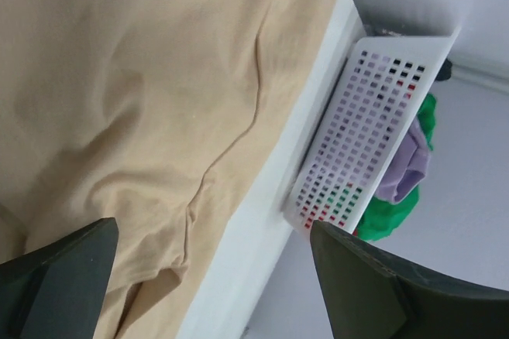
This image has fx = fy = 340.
The TCP must translate sideways to align with the beige cloth at (101,103), by 4 centimeters left.
Judging by eye, the beige cloth at (101,103) is 13 centimeters from the camera.
